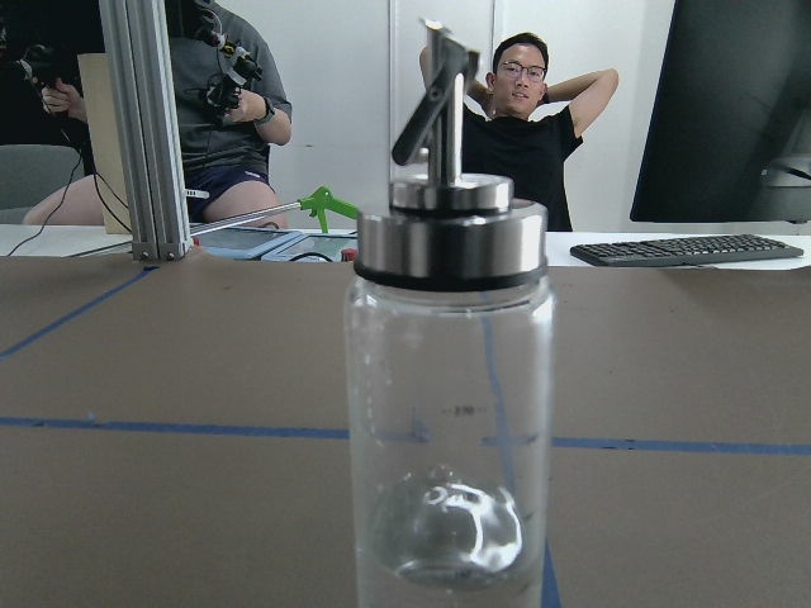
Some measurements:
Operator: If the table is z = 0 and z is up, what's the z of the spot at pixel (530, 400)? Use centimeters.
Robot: 11.8
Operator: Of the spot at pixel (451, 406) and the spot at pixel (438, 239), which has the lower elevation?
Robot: spot at pixel (451, 406)
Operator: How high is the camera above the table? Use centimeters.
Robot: 19.1
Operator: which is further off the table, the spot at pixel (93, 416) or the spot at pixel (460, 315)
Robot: spot at pixel (460, 315)
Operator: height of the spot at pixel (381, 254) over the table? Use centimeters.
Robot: 15.6
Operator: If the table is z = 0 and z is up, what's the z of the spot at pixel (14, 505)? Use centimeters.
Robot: 0.0
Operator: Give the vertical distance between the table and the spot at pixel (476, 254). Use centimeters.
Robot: 15.8
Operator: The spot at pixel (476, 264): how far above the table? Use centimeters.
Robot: 15.5
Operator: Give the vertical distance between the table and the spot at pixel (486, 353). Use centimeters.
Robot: 13.4
